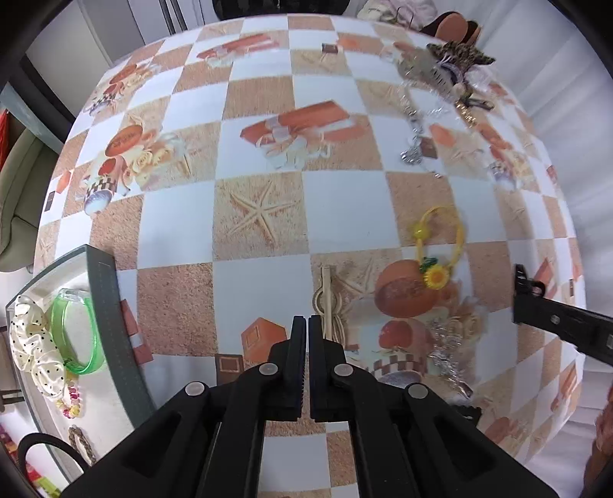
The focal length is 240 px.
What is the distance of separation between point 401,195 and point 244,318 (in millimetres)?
148

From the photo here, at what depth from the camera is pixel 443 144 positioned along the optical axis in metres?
0.188

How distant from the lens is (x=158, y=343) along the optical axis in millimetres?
139

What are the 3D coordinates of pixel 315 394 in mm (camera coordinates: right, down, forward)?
(2, 43, 69)

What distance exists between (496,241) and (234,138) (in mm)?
256

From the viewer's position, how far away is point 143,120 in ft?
0.560

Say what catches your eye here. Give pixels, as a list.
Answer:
- green bangle (77, 333)

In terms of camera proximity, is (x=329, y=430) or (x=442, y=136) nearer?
(x=329, y=430)

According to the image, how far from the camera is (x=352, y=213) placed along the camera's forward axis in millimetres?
166

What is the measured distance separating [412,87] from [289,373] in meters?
0.303

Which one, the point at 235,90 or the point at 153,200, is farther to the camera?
the point at 235,90

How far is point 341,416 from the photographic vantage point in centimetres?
6.4

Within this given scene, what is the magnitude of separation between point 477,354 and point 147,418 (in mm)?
268

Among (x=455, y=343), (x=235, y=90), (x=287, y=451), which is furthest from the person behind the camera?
(x=235, y=90)

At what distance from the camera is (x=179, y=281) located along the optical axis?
0.148 metres

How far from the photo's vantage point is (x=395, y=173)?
175mm

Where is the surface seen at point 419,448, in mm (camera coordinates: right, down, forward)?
(30, 51, 44)

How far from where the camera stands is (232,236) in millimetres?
157
